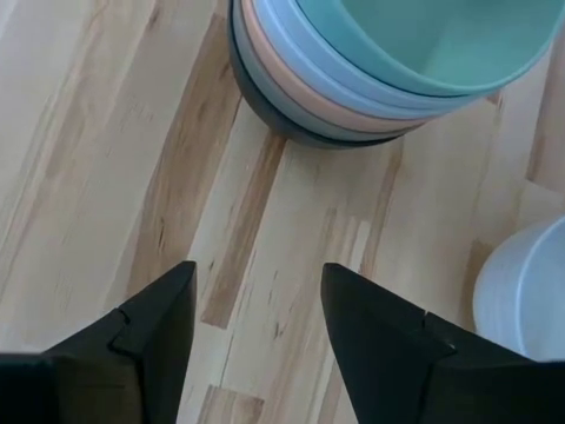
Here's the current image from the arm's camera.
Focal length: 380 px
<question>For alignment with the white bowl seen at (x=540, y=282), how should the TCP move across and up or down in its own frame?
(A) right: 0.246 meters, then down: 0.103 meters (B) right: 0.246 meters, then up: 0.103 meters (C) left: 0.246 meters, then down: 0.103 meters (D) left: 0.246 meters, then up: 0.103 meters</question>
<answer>(A) right: 0.246 meters, then down: 0.103 meters</answer>
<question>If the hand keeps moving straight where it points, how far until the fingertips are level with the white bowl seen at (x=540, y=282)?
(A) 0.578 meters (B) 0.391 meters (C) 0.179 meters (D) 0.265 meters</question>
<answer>(C) 0.179 meters</answer>
